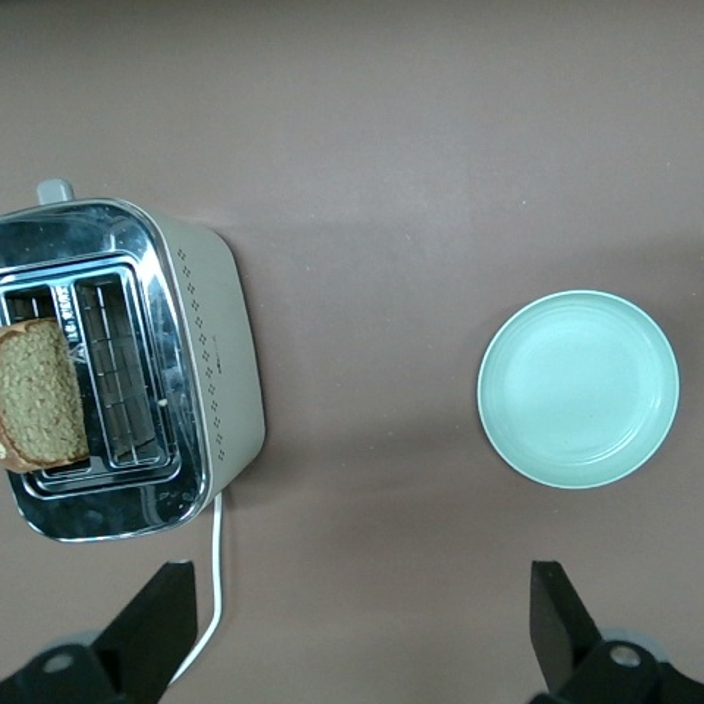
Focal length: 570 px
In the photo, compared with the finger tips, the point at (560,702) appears lower.
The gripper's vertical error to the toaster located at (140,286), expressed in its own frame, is 0.092 metres up.
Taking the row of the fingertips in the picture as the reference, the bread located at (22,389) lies above it.
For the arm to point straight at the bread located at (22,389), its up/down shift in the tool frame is 0.021 metres up.
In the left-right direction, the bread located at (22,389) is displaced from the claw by 0.250 metres left.
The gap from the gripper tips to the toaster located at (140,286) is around 0.316 metres.
